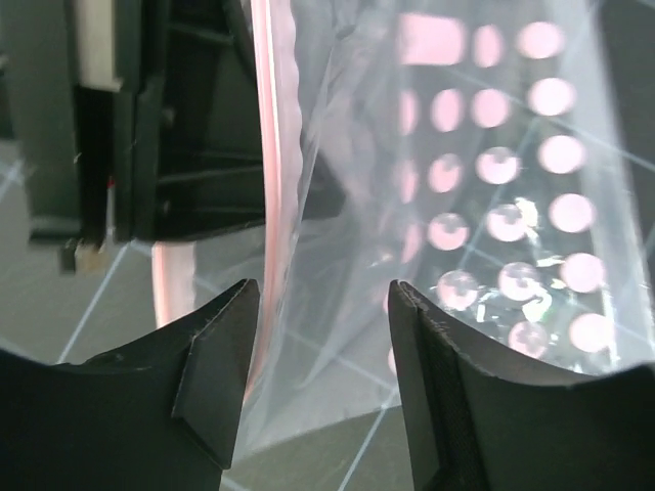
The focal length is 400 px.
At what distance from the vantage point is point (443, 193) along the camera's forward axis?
276 mm

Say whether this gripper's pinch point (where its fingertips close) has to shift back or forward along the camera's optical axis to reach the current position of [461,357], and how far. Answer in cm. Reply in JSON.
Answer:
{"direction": "back", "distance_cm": 6.7}

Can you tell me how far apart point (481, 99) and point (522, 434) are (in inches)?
10.74

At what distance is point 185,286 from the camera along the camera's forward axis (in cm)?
15.8

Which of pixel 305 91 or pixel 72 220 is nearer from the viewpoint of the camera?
pixel 72 220

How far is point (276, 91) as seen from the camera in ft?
0.306

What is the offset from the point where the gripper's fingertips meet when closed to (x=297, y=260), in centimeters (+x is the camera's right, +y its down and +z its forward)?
(-1.9, -0.7, 12.8)

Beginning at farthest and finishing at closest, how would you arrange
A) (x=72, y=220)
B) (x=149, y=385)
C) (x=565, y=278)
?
(x=565, y=278) → (x=72, y=220) → (x=149, y=385)

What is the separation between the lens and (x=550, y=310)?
266 millimetres

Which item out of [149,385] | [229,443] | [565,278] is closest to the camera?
[149,385]

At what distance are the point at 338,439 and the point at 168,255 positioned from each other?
0.605ft

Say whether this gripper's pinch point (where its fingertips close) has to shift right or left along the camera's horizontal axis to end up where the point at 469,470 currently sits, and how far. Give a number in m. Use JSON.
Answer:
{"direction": "right", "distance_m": 0.027}

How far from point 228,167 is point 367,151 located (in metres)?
0.171

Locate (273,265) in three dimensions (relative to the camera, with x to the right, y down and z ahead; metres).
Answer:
(-0.014, 0.005, 0.105)

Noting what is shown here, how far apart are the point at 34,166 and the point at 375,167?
0.220 metres

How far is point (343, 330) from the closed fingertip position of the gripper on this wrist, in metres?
0.129

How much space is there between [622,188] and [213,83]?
28.2 cm

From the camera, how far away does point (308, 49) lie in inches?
11.36

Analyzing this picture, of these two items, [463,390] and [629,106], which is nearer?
[463,390]

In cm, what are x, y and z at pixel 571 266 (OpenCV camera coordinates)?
(16.3, 1.4, 26.7)

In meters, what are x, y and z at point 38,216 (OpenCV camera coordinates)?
(-0.066, -0.007, 0.091)

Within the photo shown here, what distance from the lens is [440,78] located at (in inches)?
11.13

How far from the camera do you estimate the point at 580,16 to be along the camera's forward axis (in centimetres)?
28.1

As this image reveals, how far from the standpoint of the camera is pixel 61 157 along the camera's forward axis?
0.085 meters

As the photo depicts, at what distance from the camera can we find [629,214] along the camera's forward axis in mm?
268

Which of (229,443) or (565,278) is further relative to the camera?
(565,278)

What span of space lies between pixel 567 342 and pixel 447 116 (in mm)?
173
